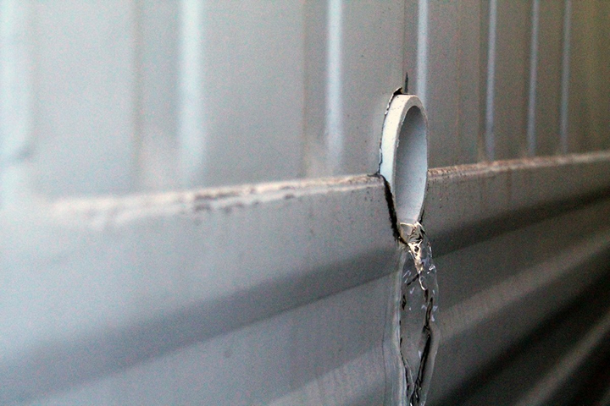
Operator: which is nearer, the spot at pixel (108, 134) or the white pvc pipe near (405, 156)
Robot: It's the spot at pixel (108, 134).
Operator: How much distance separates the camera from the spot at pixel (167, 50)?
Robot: It's 34.6 cm away.
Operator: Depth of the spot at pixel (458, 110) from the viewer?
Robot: About 52.7 cm from the camera.
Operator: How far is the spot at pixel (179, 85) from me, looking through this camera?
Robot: The camera is 34.8 cm from the spot at pixel (179, 85).
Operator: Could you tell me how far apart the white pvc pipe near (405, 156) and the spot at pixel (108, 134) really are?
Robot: About 18.4 cm apart.
